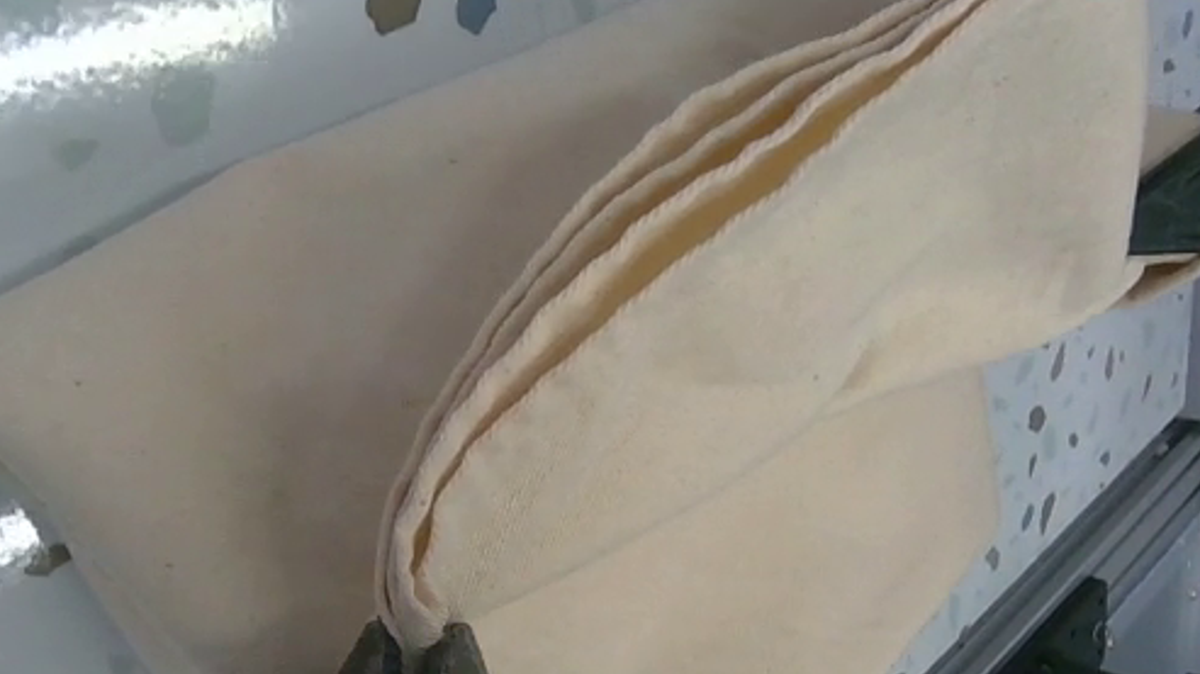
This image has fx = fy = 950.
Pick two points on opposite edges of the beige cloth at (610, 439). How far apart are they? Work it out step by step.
Physical size ≈ 24.5 cm
Edge pixels: (131, 637), (1128, 226)
Size in pixels = √((1128 - 131)² + (637 - 226)²) = 1078 px
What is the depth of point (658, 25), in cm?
27.3
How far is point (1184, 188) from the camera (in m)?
0.227
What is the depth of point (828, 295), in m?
0.174
